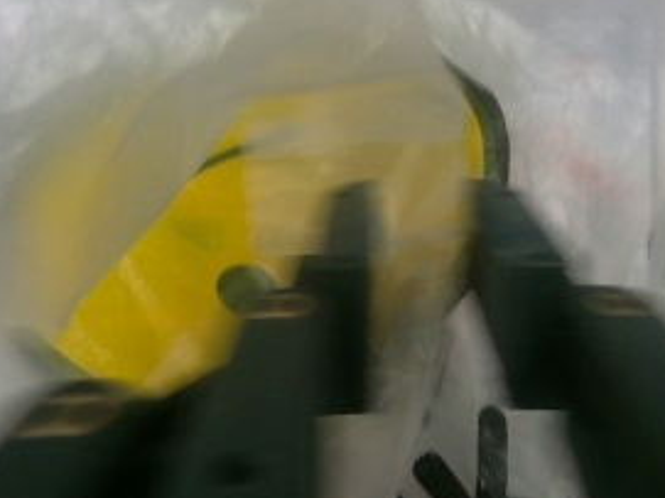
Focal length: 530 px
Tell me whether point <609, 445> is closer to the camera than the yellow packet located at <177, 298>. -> Yep
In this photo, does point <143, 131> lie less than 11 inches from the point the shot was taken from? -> Yep
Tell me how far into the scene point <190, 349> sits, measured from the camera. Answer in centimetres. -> 12.0 centimetres
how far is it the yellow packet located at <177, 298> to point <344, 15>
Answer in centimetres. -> 10.0 centimetres
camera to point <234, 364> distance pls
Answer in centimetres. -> 6.9 centimetres
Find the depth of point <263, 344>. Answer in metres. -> 0.072 metres
